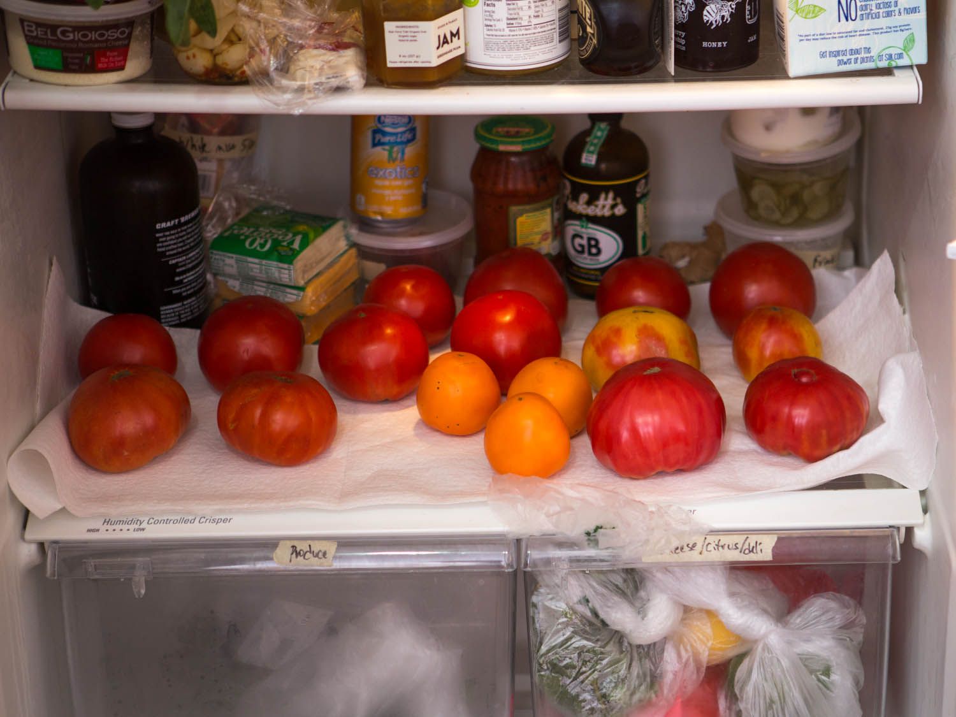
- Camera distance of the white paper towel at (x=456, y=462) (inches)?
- About 47.2 inches from the camera.
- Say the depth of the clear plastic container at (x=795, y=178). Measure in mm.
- It's 1345 millimetres away.
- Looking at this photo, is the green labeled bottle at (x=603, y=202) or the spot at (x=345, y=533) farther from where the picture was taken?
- the green labeled bottle at (x=603, y=202)
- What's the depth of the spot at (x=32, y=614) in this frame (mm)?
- About 1179 millimetres from the camera.
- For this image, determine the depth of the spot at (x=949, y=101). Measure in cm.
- 112.7 centimetres, roughly.
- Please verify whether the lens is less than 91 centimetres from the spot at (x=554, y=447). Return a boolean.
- False
